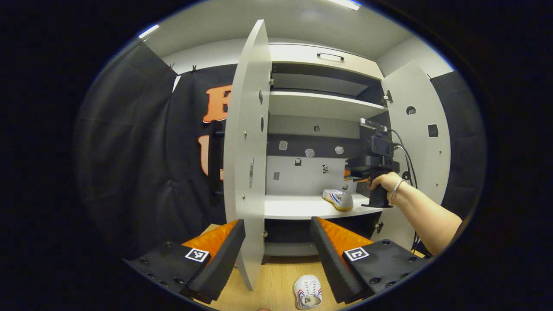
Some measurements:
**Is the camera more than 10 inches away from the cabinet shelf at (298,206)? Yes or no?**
Yes.

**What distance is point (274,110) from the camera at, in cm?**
59.3 centimetres.

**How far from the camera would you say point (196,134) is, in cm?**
82.5 centimetres.

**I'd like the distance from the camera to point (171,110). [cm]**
77.9 centimetres.

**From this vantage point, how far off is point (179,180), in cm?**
78.1 centimetres.

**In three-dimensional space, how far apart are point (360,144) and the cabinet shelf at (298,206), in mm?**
510 millimetres.

